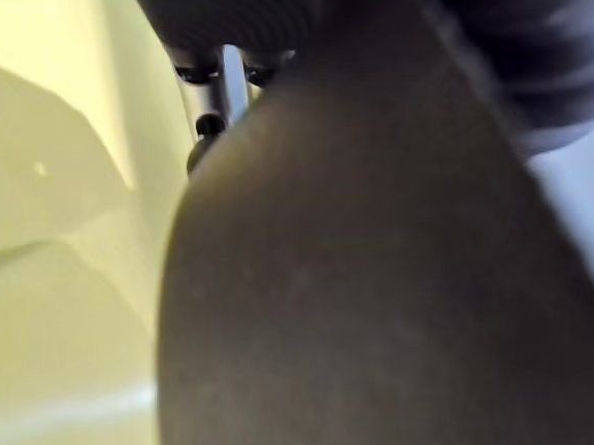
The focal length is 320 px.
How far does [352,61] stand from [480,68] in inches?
0.69

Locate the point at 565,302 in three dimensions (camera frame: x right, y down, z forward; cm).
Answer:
(2.5, 0.7, 3.0)

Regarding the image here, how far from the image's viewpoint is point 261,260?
4.8 centimetres

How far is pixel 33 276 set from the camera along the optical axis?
0.360ft

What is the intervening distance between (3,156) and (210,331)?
10.3cm

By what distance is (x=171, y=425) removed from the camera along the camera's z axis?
54 millimetres

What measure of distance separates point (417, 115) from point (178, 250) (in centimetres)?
4.5

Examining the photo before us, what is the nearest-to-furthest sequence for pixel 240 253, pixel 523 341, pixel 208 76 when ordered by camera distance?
pixel 523 341, pixel 240 253, pixel 208 76

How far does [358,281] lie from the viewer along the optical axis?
0.128 feet

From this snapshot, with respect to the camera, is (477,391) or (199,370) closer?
(477,391)

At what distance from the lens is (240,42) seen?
0.06 metres

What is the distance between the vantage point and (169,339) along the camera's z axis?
0.201 ft

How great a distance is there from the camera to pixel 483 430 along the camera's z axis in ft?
0.10

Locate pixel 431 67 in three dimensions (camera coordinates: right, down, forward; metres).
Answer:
(0.016, -0.018, 0.039)

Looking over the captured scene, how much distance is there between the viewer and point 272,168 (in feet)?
0.16

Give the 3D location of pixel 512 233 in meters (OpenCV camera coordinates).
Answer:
(0.021, 0.001, 0.032)

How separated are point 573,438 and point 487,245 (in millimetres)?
18

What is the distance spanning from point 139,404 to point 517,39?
0.19m

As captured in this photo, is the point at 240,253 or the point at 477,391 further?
the point at 240,253

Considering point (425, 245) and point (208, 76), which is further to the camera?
point (208, 76)

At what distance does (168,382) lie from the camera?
0.06 m

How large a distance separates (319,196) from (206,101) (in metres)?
0.08

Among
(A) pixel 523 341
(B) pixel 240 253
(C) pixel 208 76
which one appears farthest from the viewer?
(C) pixel 208 76
